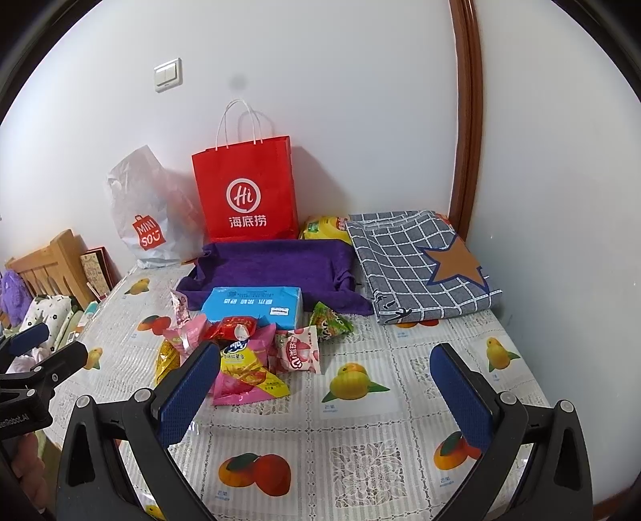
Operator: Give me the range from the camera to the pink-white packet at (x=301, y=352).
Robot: 32.2 centimeters
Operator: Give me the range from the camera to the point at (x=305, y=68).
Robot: 44.5 centimeters
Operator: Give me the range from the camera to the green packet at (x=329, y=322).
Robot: 35.7 centimeters
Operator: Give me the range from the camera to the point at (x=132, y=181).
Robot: 40.4 centimeters
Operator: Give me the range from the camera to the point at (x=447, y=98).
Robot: 48.1 centimeters
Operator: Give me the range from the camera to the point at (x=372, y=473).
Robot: 19.7 centimeters
